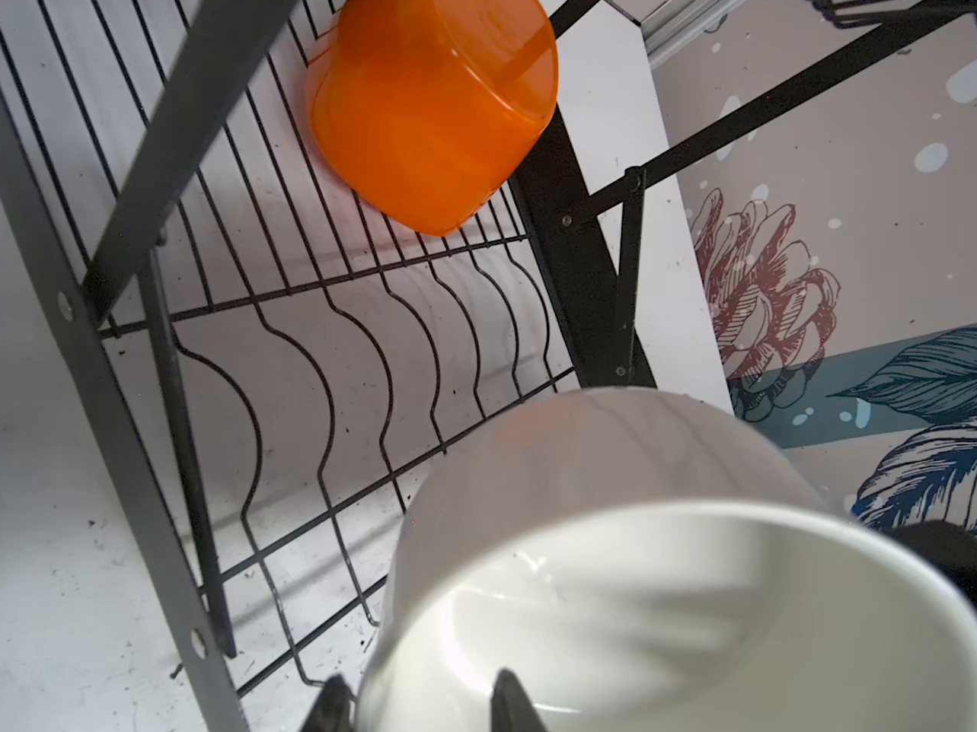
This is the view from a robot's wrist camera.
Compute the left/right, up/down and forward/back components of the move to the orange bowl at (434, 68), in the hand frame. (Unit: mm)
Go 9mm to the right, 107mm up and 186mm forward.
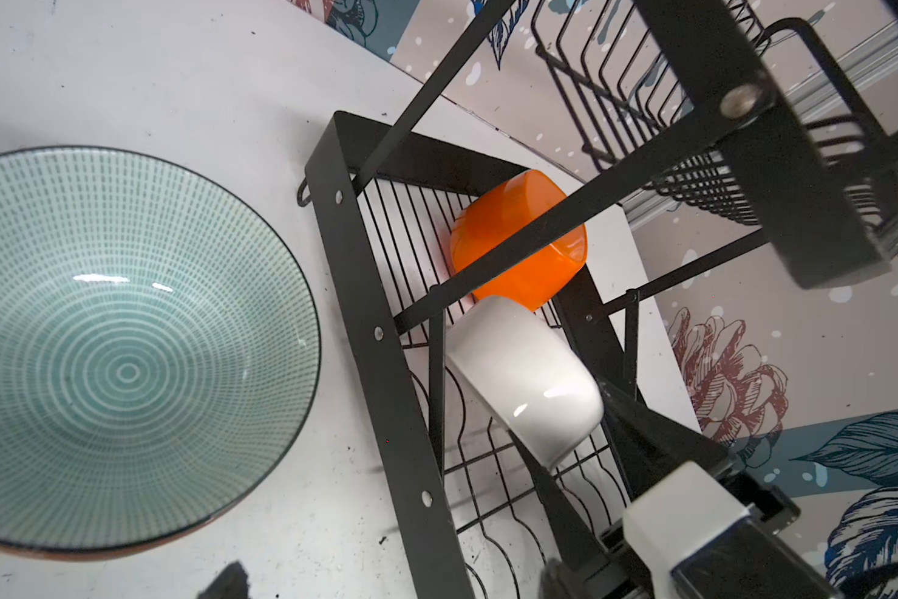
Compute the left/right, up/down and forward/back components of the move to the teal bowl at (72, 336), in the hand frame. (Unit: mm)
Go 112mm to the left, 24mm up and 72mm forward.
